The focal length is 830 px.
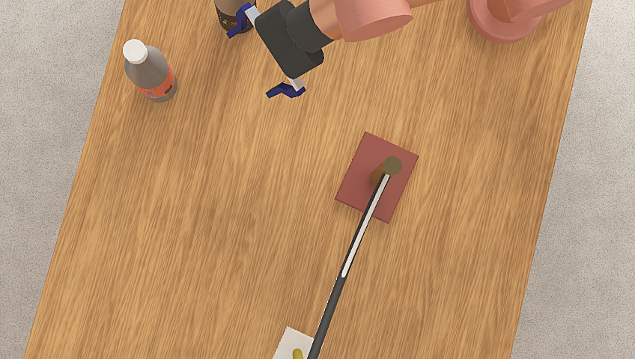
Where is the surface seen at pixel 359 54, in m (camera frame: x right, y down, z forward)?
(0.068, -0.203, 1.355)

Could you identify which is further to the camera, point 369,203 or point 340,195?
point 340,195

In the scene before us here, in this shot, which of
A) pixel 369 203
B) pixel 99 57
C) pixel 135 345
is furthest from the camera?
pixel 99 57

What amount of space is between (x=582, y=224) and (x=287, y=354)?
108.0 cm

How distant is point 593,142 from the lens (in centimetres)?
210.8

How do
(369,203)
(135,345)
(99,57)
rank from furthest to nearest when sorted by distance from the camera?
(99,57)
(135,345)
(369,203)

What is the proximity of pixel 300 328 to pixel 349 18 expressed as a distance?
1.695 ft

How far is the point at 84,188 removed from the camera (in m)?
1.318

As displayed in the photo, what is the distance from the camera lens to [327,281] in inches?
52.08

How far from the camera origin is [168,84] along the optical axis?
1254mm

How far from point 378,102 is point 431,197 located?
6.99 inches

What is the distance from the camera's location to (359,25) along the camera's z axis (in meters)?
1.044

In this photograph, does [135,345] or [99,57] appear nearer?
[135,345]

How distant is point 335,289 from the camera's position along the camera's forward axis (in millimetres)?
1107

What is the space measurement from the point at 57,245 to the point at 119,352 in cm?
19.4

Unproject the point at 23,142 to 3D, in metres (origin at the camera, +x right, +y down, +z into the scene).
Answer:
(-0.722, -0.091, 2.043)

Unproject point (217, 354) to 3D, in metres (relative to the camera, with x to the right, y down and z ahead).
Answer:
(-0.157, 0.276, 1.305)

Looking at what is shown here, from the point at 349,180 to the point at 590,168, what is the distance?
1.009 m

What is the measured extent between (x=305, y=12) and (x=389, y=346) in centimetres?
54.7

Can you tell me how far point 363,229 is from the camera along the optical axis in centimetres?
114.9

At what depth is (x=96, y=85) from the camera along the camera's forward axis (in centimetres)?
206.3

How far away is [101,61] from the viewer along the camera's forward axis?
81.44 inches
